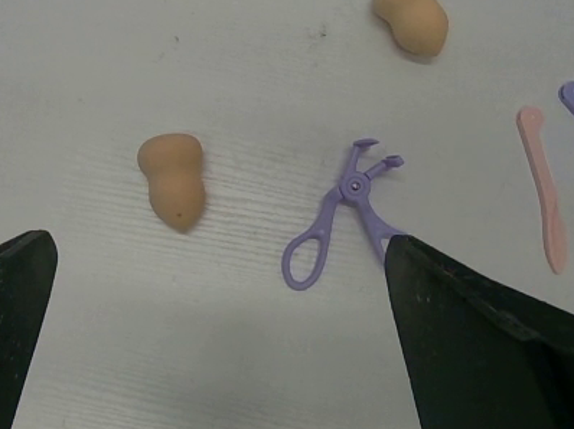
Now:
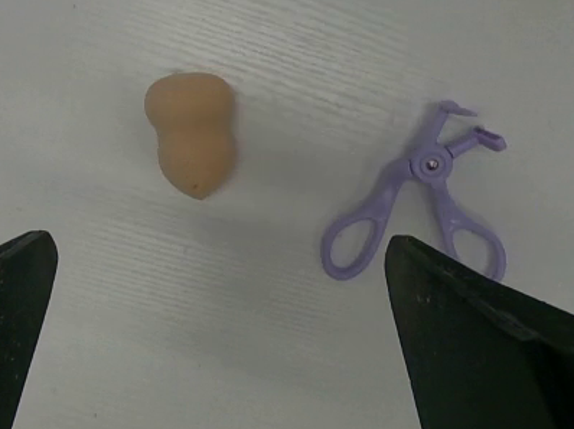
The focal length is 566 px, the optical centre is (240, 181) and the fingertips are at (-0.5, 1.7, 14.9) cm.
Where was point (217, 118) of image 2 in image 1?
[193, 164]
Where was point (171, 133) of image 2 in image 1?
[159, 175]
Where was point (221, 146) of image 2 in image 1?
[197, 186]
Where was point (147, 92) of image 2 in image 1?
[139, 149]
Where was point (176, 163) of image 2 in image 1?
[164, 196]
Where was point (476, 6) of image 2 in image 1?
[369, 78]
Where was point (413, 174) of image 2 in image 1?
[342, 196]
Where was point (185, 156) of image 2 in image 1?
[171, 189]
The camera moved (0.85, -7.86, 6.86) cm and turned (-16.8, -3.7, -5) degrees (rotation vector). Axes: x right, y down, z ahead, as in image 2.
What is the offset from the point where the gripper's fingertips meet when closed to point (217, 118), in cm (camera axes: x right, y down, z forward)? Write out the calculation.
In image 1: (193, 164)
Lens distortion: small
Without the rotation = (193, 164) rotated by (16.8, 3.7, 5) degrees = (238, -11)
Shift in y = -11 - 118 = -129 px
Pixels from centre = -11 - 181 = -192 px
Depth = (focal length × move down - pixels from centre × move ahead) / shift = (566 × (-7.86) - (-192) × 6.86) / (-129) = (-4448.76 - (-1317.12)) / (-129) = -3131.64 / (-129) = 24.3 cm
Right of the camera = (x - centre x) × depth / focal length = (217 - 240) × 24.3 / 566 = -1.0 cm
Down from the camera = (y - centre y) × depth / focal length = (118 - 181) × 24.3 / 566 = -2.7 cm
From the fingertips = (right, down, depth) - fingertips = (-1.0, -2.7, 24.3) - (-0.5, 1.7, 14.9) = (-0.5, -4.4, 9.4) cm
Between the fingers? no
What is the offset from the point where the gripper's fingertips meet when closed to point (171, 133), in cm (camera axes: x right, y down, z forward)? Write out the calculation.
In image 1: (159, 175)
Lens distortion: small
Without the rotation = (159, 175) rotated by (16.8, 3.7, 5) degrees = (202, -2)
Shift in y = -2 - 133 = -135 px
Pixels from centre = -2 - 181 = -183 px
Depth = (focal length × move down - pixels from centre × move ahead) / shift = (566 × (-7.86) - (-183) × 6.86) / (-135) = (-4448.76 - (-1255.38)) / (-135) = -3193.38 / (-135) = 23.7 cm
Right of the camera = (x - centre x) × depth / focal length = (171 - 240) × 23.7 / 566 = -2.9 cm
Down from the camera = (y - centre y) × depth / focal length = (133 - 181) × 23.7 / 566 = -2.0 cm
From the fingertips = (right, down, depth) - fingertips = (-2.9, -2.0, 23.7) - (-0.5, 1.7, 14.9) = (-2.4, -3.7, 8.8) cm
Between the fingers? no
